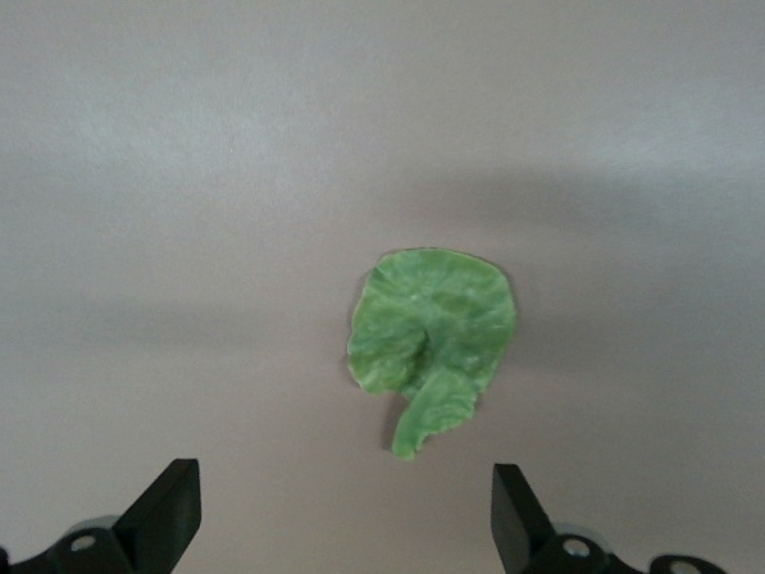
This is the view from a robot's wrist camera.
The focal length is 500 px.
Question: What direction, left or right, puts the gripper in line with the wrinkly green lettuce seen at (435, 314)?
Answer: right

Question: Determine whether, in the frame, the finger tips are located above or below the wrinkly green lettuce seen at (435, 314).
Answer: below

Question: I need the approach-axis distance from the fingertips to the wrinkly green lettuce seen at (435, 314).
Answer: 16.8 cm

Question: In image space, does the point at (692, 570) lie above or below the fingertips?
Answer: below

